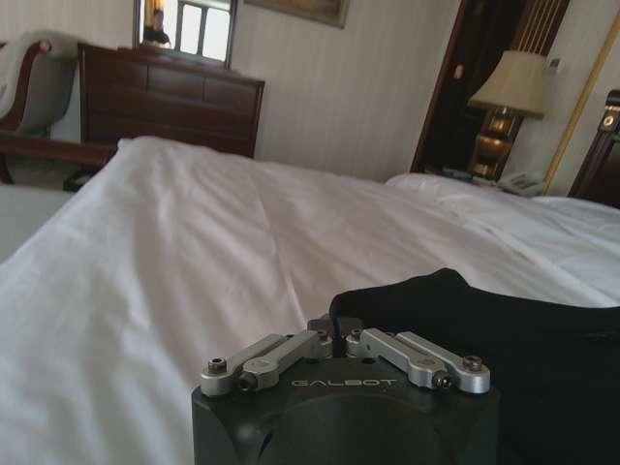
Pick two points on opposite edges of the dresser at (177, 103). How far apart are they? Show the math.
Real size ≈ 115.0 cm
Endpoints: (80, 93), (258, 112)
Size in pixels = sqrt((258 - 80)^2 + (112 - 93)^2) = 179 px
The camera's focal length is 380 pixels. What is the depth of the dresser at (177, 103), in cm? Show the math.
Depth = focal length * real size / size in pixels = 380 * 115.0 / 179 = 244.1 cm
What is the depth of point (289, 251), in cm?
67.5
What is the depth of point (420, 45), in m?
3.29
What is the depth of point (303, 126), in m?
3.33
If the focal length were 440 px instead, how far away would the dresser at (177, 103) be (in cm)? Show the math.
Depth = focal length * real size / size in pixels = 440 * 115.0 / 179 = 282.7 cm
